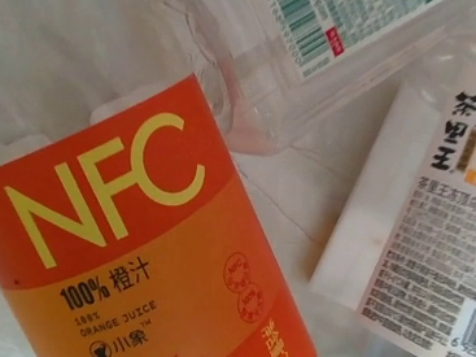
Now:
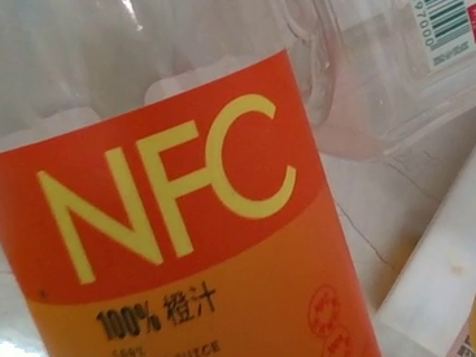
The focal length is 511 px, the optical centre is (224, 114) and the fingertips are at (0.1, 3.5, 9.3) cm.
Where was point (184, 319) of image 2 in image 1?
[126, 287]
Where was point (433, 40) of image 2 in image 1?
[301, 59]
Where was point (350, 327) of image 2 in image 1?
[261, 284]
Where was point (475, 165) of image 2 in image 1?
[381, 149]
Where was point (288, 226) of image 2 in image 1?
[202, 209]
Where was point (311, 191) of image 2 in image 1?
[220, 181]
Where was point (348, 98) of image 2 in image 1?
[244, 108]
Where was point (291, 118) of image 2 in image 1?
[199, 128]
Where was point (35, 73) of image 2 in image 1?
out of view
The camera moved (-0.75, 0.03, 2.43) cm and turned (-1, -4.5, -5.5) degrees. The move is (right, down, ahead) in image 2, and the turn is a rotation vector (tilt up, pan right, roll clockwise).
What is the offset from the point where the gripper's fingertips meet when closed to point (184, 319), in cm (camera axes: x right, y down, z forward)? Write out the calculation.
Match in image 1: (126, 287)
Lens distortion: small
Without the rotation = (126, 287) rotated by (1, 4.5, 5.5) degrees = (152, 267)
Parallax in y = 267 - 319 = -52 px
Pixels from centre = 267 - 114 = 153 px
Depth = (focal length * move down - pixels from centre * move ahead) / parallax = (511 * 0.03 - 153 * 2.43) / (-52) = (15.33 - 371.79) / (-52) = -356.46 / (-52) = 6.9 cm
Right of the camera = (x - centre x) * depth / focal length = (184 - 224) * 6.9 / 511 = -0.5 cm
Down from the camera = (y - centre y) * depth / focal length = (319 - 114) * 6.9 / 511 = 2.8 cm
Offset = (right, down, depth) - fingertips = (-0.5, 2.8, 6.9) - (0.1, 3.5, 9.3) = (-0.6, -0.7, -2.4) cm
Between the fingers? maybe
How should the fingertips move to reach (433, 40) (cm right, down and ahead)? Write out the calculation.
Match in image 1: (301, 59)
Lens distortion: small
Without the rotation = (301, 59) rotated by (1, 4.5, 5.5) degrees = (348, 59)
Parallax in x = 348 - 433 = -85 px
Pixels from centre = 348 - 224 = 124 px
Depth = (focal length * move right - pixels from centre * move ahead) / parallax = (511 * (-0.75) - 124 * 2.43) / (-85) = (-383.25 - 301.32) / (-85) = -684.57 / (-85) = 8.1 cm
Right of the camera = (x - centre x) * depth / focal length = (433 - 224) * 8.1 / 511 = 3.3 cm
Down from the camera = (y - centre y) * depth / focal length = (40 - 114) * 8.1 / 511 = -1.2 cm
Offset = (right, down, depth) - fingertips = (3.3, -1.2, 8.1) - (0.1, 3.5, 9.3) = (3.2, -4.7, -1.2) cm
Between the fingers? no
